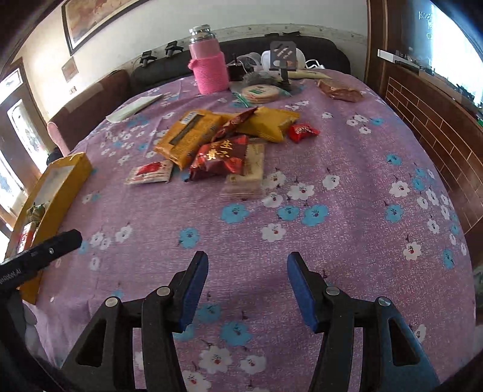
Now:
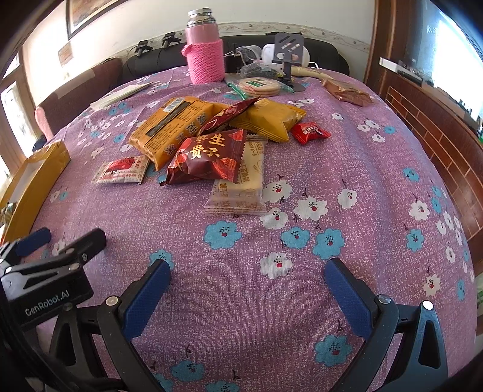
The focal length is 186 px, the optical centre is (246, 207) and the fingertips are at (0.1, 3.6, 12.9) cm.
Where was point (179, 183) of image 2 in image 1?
[200, 179]
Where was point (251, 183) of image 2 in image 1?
[254, 175]
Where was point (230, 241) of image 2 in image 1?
[240, 217]
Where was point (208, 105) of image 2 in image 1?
[217, 117]
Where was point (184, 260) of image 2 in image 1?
[207, 233]
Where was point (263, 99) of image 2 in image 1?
[262, 107]
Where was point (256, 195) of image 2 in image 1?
[257, 183]
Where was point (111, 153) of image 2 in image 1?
[137, 159]
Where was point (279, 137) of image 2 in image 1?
[275, 139]
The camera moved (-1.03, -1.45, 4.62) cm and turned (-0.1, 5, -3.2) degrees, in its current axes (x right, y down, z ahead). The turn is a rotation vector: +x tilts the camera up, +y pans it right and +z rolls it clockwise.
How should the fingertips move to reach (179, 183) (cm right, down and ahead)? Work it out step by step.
Same point in image 1: (200, 179)
Lens distortion: small
With the camera's turn undone = (200, 179) rotated by (0.1, -5, 3.2) degrees = (184, 175)
Shift in y = 175 - 183 = -8 px, too small to triangulate
Estimated depth ≈ 15.2 cm
Right of the camera ≈ -5.7 cm
Down from the camera ≈ -2.1 cm
Offset = (right, down, depth) - fingertips = (-5.7, -2.1, 15.2) - (0.1, 3.6, 12.9) = (-5.8, -5.7, 2.3) cm
Between the fingers? no
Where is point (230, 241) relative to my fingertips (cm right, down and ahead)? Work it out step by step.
Same point in image 1: (240, 217)
Lens distortion: small
With the camera's turn undone = (240, 217) rotated by (0.1, -5, 3.2) degrees = (223, 216)
Shift in y = 216 - 241 = -25 px
Pixels from centre = 216 - 207 = 9 px
Depth = (focal length × move down - pixels from centre × move ahead) / shift = (186 × (-1.45) - 9 × 4.62) / (-25) = (-269.7 - 41.58) / (-25) = -311.28 / (-25) = 12.5 cm
Right of the camera = (x - centre x) × depth / focal length = (230 - 246) × 12.5 / 186 = -1.1 cm
Down from the camera = (y - centre y) × depth / focal length = (241 - 207) × 12.5 / 186 = 2.3 cm
Offset = (right, down, depth) - fingertips = (-1.1, 2.3, 12.5) - (0.1, 3.6, 12.9) = (-1.2, -1.3, -0.4) cm
Between the fingers? maybe
